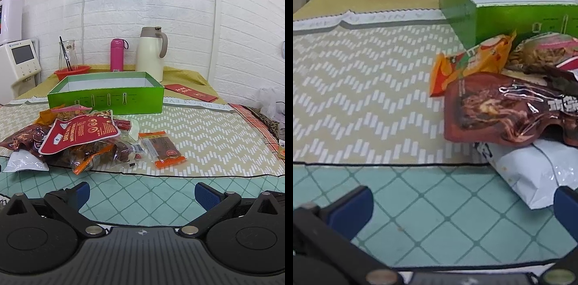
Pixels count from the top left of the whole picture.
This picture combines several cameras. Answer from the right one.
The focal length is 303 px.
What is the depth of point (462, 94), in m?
0.24
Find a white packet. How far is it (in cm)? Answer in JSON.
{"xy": [548, 171], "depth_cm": 18.7}
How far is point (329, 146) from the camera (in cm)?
23.3
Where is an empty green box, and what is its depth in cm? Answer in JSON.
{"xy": [544, 9], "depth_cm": 31.9}
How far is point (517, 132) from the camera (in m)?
0.20
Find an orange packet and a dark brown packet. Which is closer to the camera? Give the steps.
Orange packet: pixel (471, 65), depth ≈ 28.8 cm
Dark brown packet: pixel (504, 110), depth ≈ 22.1 cm
Depths: 22.1 < 28.8
Closer: dark brown packet
